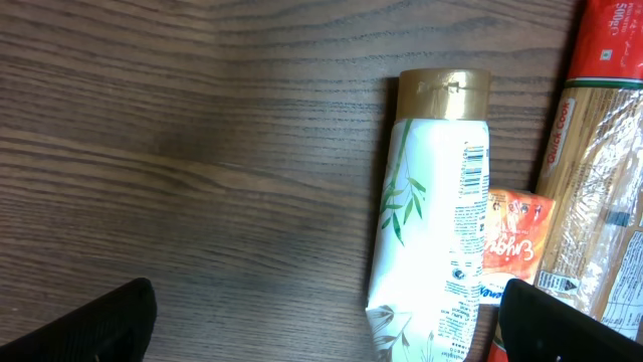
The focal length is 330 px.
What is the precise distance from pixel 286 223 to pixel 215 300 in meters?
0.071

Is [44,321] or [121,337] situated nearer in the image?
[121,337]

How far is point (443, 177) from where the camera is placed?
16.9cm

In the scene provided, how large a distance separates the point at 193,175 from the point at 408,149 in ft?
0.423

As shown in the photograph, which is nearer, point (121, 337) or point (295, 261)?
point (121, 337)

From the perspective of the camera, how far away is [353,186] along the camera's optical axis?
0.694ft

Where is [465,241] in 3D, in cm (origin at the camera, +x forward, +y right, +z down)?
(17.8, 7.8, 3.3)

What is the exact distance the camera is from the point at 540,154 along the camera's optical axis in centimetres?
21.9

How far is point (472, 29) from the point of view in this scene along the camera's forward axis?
0.655 ft

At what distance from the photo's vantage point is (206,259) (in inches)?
8.34

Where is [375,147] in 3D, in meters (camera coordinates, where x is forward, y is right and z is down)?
(0.208, 0.033, -0.022)

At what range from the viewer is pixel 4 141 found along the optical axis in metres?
0.188

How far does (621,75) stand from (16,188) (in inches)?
14.28

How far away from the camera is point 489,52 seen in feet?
0.667

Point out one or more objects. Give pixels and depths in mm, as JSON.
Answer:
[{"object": "tube", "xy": [432, 221], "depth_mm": 175}]

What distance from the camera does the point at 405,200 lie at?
178 mm

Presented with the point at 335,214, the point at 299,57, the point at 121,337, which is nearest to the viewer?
the point at 121,337

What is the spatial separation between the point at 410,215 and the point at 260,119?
10.5 cm
